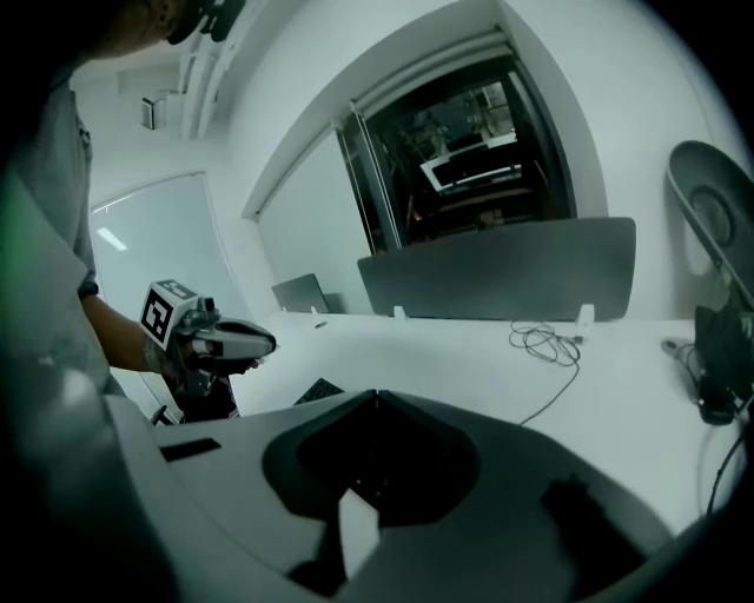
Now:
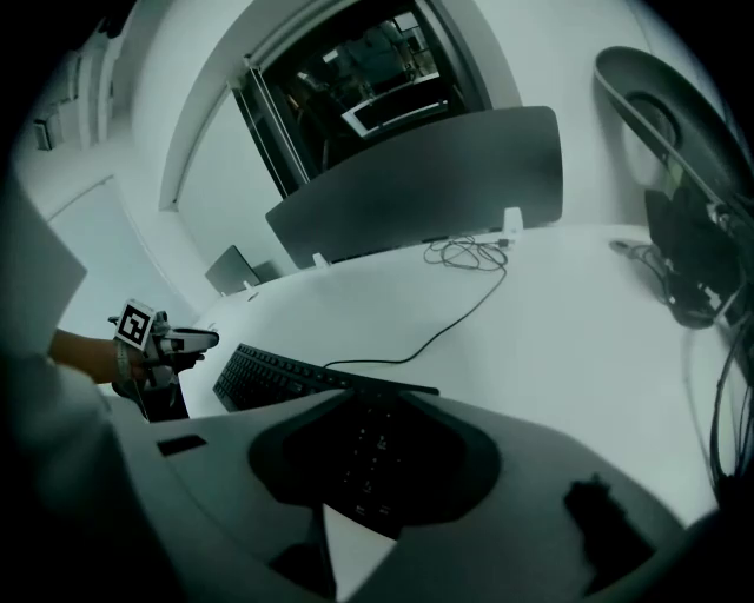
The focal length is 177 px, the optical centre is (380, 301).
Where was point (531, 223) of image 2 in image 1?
[601, 318]
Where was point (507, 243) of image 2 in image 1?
[581, 339]
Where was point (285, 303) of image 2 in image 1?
[362, 347]
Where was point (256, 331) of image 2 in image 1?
[330, 367]
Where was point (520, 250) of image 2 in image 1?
[591, 347]
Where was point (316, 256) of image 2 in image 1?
[397, 308]
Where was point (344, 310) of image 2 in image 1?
[432, 376]
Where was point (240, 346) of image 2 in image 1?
[321, 381]
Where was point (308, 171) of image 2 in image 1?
[396, 221]
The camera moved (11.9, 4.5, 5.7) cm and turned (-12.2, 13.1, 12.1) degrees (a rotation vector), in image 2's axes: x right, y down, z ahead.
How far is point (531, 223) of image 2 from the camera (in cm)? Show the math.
Same point in image 1: (601, 318)
Lens distortion: too large to triangulate
Depth ~ 30.1 cm
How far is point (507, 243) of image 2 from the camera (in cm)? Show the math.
Same point in image 1: (581, 339)
Lens distortion: too large to triangulate
Depth ~ 27.7 cm
